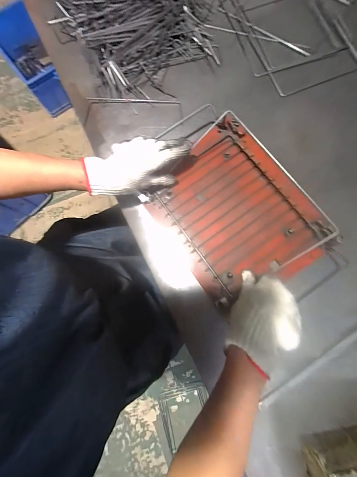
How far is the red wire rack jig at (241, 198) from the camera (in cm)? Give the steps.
Edges: (188, 133), (304, 268)
Physical size ≈ 31.6 cm
Size in the image = √((304 - 188)² + (268 - 133)²) = 178 px
Focal length ≈ 210 px
Distance = focal length × physical size / size in the image = 210 × 31.6 / 178 = 37.3 cm
